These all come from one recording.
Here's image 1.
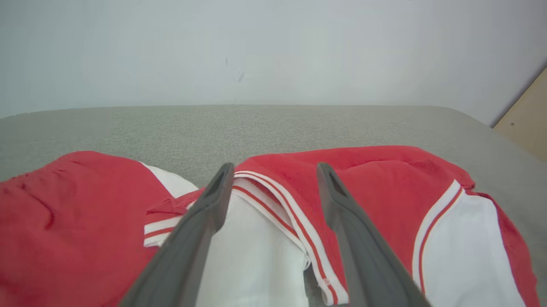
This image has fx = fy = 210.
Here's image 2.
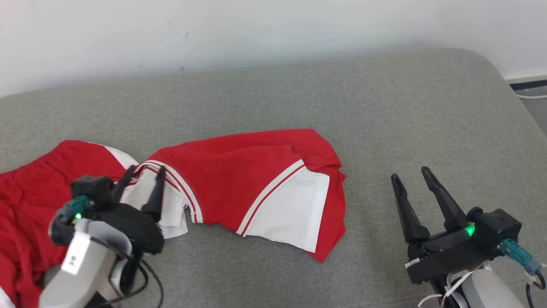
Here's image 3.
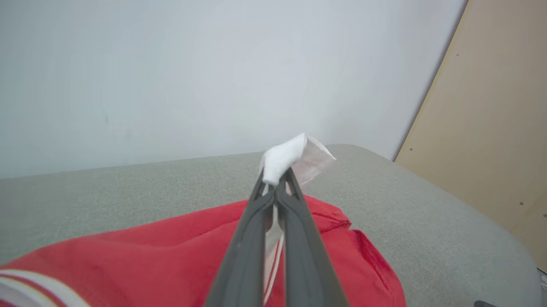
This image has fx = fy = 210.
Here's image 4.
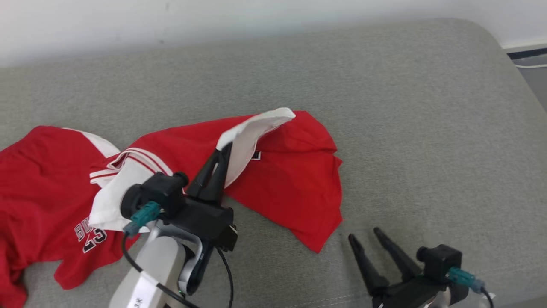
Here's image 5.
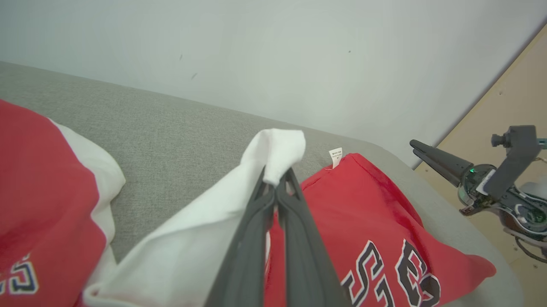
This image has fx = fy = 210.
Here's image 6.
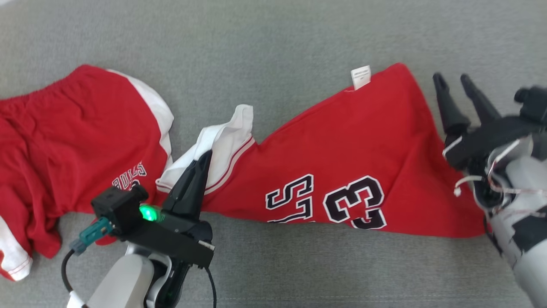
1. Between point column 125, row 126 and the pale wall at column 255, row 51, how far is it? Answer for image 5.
0.345 m.
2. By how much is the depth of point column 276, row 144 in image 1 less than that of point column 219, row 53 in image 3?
0.159 m.
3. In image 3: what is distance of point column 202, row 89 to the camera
0.458 m.
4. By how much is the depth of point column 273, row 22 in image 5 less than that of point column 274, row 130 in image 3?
0.180 m.
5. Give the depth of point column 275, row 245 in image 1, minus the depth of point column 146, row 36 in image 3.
-0.217 m.
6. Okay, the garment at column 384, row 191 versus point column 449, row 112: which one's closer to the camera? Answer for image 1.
The garment at column 384, row 191.
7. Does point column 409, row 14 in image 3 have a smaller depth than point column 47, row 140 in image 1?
No.
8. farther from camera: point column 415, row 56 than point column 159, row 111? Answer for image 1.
Yes.
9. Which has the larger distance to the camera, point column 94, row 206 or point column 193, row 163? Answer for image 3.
Point column 193, row 163.
